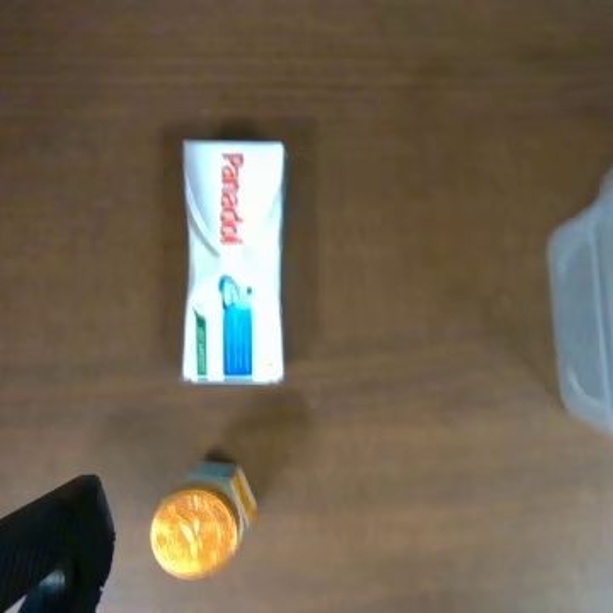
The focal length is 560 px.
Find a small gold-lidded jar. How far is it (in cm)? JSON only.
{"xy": [205, 513], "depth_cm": 24.8}
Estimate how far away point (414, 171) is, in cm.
31.7
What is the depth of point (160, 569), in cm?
29.6
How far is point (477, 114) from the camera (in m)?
0.322
